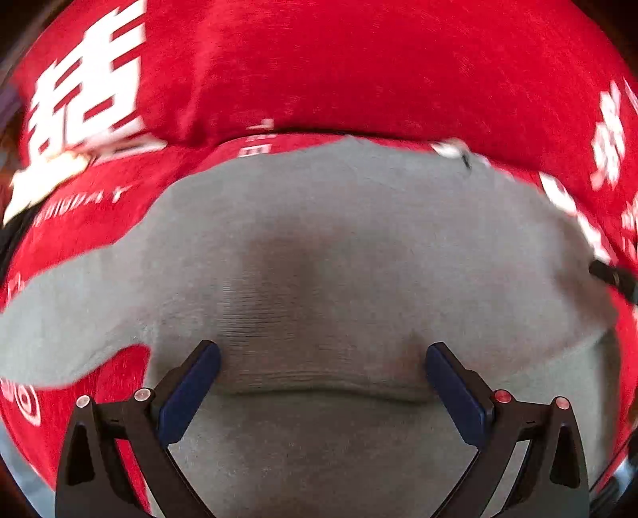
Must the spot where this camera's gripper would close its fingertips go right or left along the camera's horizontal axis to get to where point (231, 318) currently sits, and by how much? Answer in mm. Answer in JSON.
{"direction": "left", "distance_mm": 50}

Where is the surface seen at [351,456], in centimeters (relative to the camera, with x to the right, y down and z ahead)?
(1.5, 9.0, 9.5)

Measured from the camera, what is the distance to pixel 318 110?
0.688 ft

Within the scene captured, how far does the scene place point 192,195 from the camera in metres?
0.18

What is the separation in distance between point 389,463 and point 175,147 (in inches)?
15.68

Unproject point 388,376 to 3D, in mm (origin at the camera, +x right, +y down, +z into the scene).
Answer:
(34, 53, 114)

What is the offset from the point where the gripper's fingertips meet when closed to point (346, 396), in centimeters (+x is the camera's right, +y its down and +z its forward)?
(1.3, 2.7, -1.9)

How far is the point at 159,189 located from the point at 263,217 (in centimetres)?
16.2

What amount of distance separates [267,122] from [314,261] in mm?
178

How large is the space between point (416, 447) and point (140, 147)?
448mm

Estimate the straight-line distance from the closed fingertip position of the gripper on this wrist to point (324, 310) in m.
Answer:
0.01

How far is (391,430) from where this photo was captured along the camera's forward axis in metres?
0.10

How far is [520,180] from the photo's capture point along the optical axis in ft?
0.74

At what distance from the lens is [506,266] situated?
0.15 m

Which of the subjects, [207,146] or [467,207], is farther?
[207,146]

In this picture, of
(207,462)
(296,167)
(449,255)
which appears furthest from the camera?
(296,167)

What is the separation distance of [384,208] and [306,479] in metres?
0.18

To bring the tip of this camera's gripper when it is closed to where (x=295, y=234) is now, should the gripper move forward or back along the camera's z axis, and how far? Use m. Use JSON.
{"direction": "forward", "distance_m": 0.030}

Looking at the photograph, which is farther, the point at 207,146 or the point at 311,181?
the point at 207,146

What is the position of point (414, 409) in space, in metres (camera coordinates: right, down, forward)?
(0.049, 0.071, 0.107)

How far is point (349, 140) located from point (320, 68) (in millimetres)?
81

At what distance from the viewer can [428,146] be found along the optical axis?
229 millimetres

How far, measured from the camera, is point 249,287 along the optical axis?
141 mm

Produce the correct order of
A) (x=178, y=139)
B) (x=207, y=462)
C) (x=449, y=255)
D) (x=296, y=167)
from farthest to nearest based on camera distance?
(x=178, y=139) > (x=296, y=167) > (x=449, y=255) > (x=207, y=462)

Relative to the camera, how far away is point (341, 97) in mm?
193

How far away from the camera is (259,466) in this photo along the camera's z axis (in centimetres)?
9.1

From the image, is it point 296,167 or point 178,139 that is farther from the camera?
point 178,139
